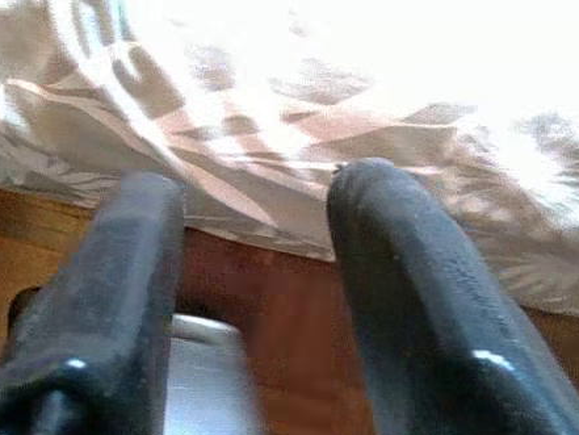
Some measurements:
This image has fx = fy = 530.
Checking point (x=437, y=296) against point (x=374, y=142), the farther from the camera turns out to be point (x=374, y=142).
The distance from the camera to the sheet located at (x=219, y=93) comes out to 27.2 cm.
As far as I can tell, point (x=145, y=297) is 6.4 cm from the camera.
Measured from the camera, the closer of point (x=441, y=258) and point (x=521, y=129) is point (x=441, y=258).
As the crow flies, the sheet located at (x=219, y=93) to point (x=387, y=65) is 8.8 cm.
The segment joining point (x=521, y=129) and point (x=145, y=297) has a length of 27.1 cm.
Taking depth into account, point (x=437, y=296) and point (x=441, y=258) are 0.6 cm apart.
